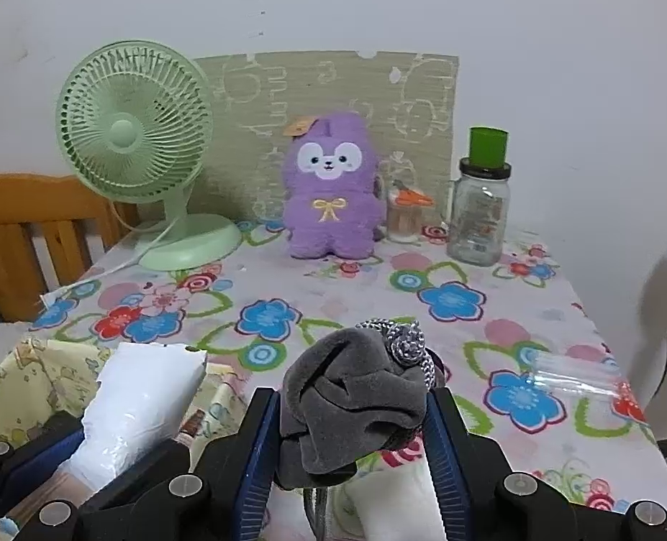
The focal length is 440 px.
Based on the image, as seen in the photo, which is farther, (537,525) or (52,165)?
(52,165)

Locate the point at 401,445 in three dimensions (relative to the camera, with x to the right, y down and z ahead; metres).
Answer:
(0.018, 0.046, 0.108)

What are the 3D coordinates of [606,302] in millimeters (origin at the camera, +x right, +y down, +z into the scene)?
(538, 58, 757)

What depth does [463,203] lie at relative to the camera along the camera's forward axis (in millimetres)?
575

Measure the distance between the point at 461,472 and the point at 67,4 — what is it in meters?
0.886

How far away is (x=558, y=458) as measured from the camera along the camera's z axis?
1.002 feet

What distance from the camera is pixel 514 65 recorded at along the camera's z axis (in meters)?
0.592

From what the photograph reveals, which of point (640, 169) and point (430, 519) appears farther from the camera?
point (640, 169)

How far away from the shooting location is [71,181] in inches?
27.92

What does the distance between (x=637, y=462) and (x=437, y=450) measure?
0.326 metres

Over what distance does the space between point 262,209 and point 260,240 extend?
87 millimetres

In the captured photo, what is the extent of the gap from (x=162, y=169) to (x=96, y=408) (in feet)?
1.449

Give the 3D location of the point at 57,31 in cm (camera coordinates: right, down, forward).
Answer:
(-50.8, -44.1, 60.9)

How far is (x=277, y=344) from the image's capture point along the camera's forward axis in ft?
1.493

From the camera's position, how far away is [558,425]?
1.106 feet

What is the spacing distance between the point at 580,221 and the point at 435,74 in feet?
1.176

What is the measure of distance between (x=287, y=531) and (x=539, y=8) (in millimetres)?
732

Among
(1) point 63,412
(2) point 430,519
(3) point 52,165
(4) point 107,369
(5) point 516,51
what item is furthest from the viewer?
(3) point 52,165

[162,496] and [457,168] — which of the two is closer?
[162,496]

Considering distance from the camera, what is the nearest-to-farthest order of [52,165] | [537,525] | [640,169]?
[537,525] < [640,169] < [52,165]

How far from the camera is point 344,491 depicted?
0.973 ft

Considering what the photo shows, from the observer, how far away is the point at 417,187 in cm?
70.6

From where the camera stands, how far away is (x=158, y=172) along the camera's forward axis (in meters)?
0.510
